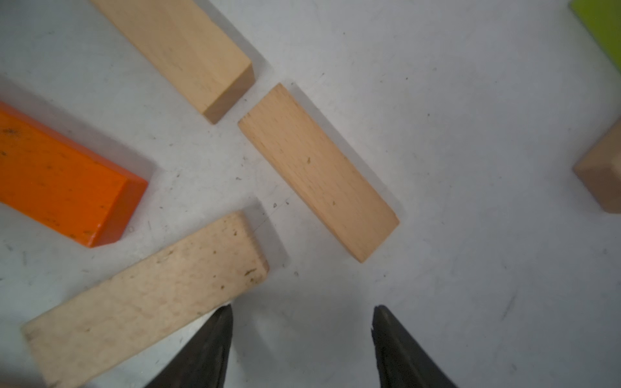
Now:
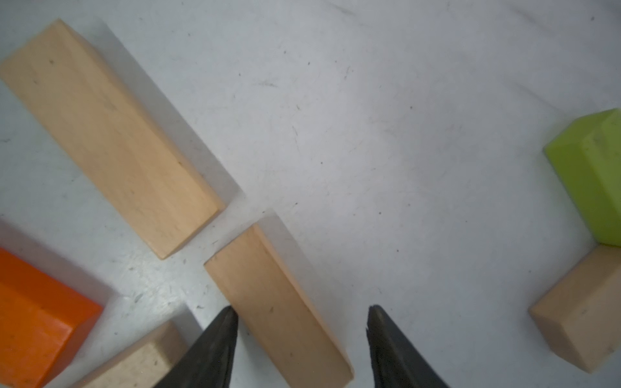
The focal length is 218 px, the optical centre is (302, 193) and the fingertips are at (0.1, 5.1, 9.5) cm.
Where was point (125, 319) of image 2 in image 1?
[168, 193]
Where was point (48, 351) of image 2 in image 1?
[104, 203]
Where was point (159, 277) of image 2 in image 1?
[198, 151]
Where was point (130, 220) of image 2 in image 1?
[169, 76]
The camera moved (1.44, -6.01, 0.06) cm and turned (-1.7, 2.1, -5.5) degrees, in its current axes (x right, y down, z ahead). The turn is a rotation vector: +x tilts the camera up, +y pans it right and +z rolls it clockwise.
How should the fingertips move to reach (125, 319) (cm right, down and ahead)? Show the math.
Match in image 1: (168, 193)
Lens distortion: small
Corrected for the turn = (168, 193) rotated by (1.7, -2.1, 5.5) degrees = (158, 173)
Parallax in y = 173 − 319 = -146 px
Pixels from centre = 173 − 193 = -20 px
Depth = (focal length × move down − pixels from centre × move ahead) / parallax = (218 × (-6.01) − (-20) × 0.06) / (-146) = (-1310.18 − (-1.2)) / (-146) = -1308.98 / (-146) = 9.0 cm
Right of the camera ≈ -7.3 cm
Down from the camera ≈ 4.8 cm
Offset = (right, down, depth) − fingertips = (-7.3, 4.8, 9.0) − (0.1, 5.1, 9.5) = (-7.4, -0.3, -0.5) cm
Between the fingers? no
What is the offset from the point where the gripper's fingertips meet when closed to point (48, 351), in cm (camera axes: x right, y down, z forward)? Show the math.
Match in image 1: (104, 203)
Lens distortion: small
Corrected for the turn = (104, 203) rotated by (1.7, -2.1, 5.5) degrees = (89, 177)
Parallax in y = 177 − 351 = -174 px
Pixels from centre = 177 − 193 = -16 px
Depth = (focal length × move down − pixels from centre × move ahead) / parallax = (218 × (-6.01) − (-16) × 0.06) / (-174) = (-1310.18 − (-0.96)) / (-174) = -1309.22 / (-174) = 7.5 cm
Right of the camera ≈ -8.8 cm
Down from the camera ≈ 5.1 cm
Offset = (right, down, depth) − fingertips = (-8.8, 5.1, 7.5) − (0.1, 5.1, 9.5) = (-8.9, 0.0, -2.0) cm
Between the fingers? no
